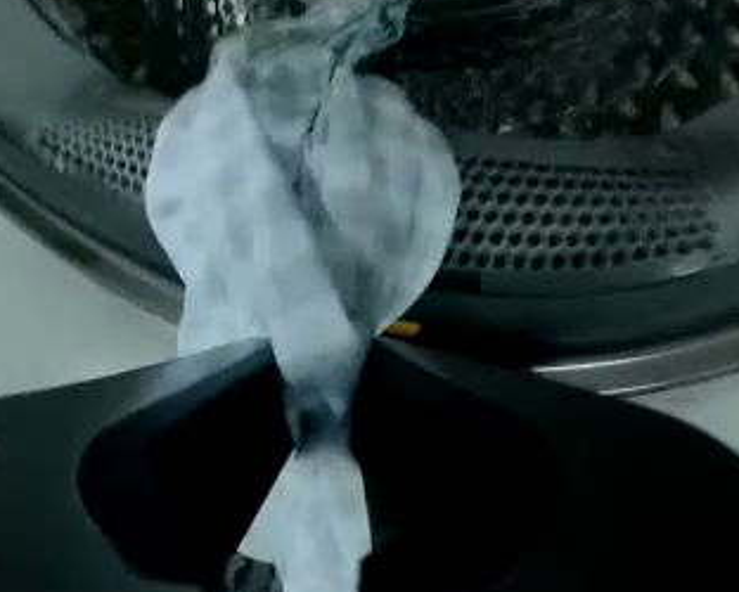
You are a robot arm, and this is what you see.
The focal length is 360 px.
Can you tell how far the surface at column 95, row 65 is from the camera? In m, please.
Maybe 0.151m.

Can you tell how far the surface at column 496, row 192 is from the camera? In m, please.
Maybe 0.131m.

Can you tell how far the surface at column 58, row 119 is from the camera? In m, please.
Maybe 0.135m.

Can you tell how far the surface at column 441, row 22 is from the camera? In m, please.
Maybe 0.374m.

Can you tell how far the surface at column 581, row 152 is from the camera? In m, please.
Maybe 0.124m.

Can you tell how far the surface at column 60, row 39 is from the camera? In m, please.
Maybe 0.128m.

